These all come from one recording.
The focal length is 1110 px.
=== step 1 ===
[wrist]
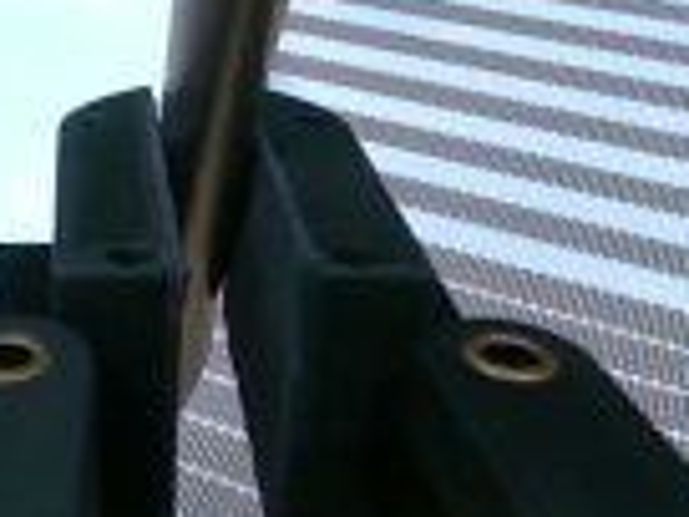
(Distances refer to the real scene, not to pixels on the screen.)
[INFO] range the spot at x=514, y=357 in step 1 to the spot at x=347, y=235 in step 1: 1.4 centimeters
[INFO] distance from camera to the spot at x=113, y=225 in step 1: 8.1 centimeters
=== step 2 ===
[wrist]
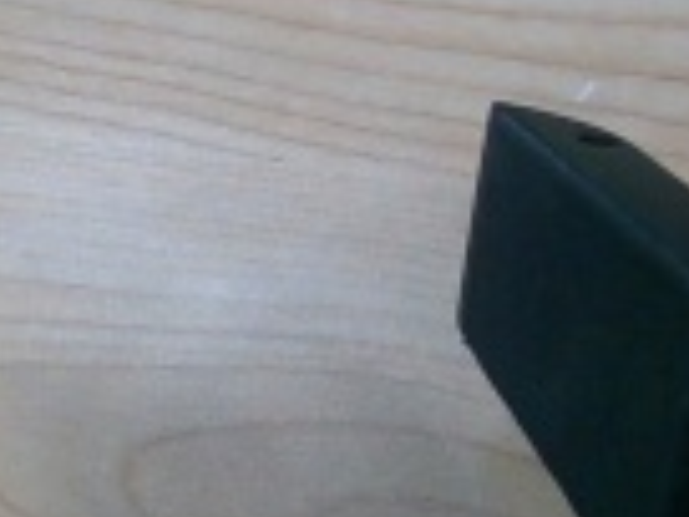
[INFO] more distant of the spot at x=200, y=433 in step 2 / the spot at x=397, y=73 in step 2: the spot at x=397, y=73 in step 2
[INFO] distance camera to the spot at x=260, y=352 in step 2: 13.4 centimeters
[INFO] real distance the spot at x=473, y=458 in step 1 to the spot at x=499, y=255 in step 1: 24.1 centimeters
